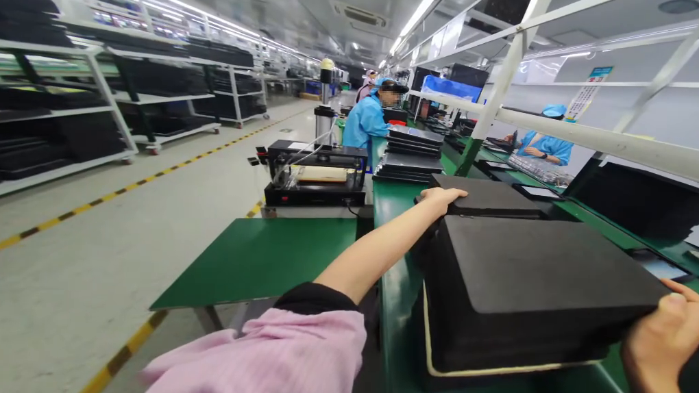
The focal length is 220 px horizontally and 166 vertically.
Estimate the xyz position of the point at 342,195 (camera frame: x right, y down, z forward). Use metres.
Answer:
(-0.025, -0.008, 1.043)

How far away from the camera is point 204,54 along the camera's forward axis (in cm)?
274.9

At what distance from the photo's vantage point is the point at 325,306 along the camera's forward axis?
8.36 inches

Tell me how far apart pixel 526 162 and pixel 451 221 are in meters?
1.52

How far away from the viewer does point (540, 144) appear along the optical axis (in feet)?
5.07

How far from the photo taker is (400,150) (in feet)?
3.23

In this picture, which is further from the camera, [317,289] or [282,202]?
[282,202]

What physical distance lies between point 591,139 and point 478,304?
0.43 metres

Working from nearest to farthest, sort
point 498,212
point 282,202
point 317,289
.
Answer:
point 317,289, point 498,212, point 282,202

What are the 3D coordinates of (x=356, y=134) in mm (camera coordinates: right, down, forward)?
(42, -611, 1691)

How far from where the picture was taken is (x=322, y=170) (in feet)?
3.57

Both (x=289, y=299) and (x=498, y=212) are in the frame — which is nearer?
(x=289, y=299)

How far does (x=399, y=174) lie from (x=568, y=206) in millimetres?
886

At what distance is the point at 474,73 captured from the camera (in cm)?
167.9

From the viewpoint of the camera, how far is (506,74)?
505mm

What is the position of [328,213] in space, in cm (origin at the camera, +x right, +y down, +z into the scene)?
(-8.4, 10.2, 112.6)

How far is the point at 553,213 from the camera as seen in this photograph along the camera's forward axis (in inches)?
30.44

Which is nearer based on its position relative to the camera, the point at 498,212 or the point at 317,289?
the point at 317,289

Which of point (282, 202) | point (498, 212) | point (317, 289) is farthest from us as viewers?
point (282, 202)

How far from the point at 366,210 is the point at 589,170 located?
1.20 meters

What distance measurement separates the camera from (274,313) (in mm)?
223

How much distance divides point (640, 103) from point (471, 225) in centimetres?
116.6

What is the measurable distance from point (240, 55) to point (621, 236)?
4.17 metres
